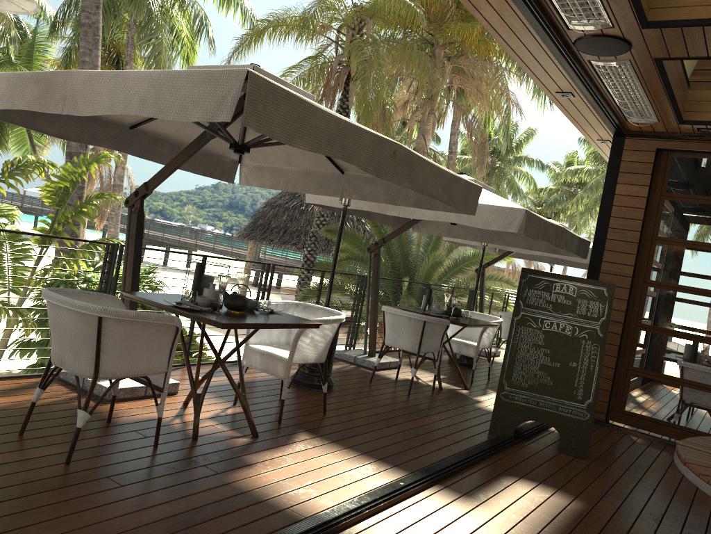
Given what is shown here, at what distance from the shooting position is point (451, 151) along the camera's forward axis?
21.6 metres

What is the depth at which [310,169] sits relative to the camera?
17.0ft

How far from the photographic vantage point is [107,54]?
931 inches

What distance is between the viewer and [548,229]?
5.71 m

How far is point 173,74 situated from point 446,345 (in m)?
5.41

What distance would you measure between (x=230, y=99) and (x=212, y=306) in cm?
168

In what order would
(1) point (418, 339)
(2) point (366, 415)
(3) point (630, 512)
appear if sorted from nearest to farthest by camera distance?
1. (3) point (630, 512)
2. (2) point (366, 415)
3. (1) point (418, 339)

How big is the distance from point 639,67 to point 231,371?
13.6 ft

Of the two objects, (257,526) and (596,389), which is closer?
(257,526)

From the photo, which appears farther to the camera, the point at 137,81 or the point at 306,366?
the point at 306,366

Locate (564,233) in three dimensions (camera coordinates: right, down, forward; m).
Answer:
(2.10, -0.22, 6.19)

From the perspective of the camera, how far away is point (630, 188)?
248 inches

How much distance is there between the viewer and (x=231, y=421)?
4.11 meters

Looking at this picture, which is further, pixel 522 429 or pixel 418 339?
pixel 418 339

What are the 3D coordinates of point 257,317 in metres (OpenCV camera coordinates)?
(-0.61, 0.39, 3.83)

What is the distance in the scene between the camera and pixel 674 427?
6017 mm

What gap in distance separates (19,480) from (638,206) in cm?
581

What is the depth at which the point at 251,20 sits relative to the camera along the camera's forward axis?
2325cm

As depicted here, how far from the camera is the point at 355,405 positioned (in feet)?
16.9

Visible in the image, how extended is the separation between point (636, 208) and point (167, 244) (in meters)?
43.8

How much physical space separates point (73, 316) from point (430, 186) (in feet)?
6.77

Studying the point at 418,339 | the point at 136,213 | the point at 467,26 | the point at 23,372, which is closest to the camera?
the point at 136,213

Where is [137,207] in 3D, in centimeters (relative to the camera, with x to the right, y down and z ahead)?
(-158, -35, 447)
